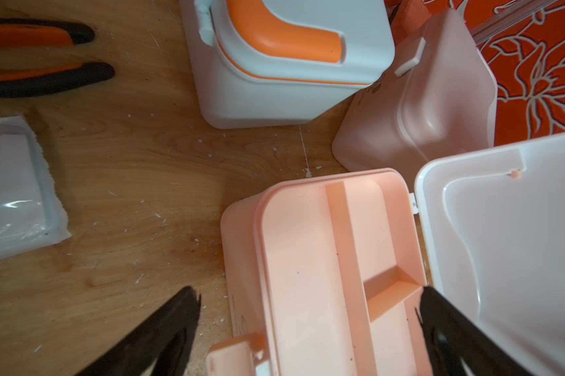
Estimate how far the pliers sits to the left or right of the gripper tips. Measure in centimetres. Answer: Left 19.2 cm.
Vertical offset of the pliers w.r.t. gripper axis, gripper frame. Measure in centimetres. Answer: Up 7.5 cm.
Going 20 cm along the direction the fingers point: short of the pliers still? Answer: No.
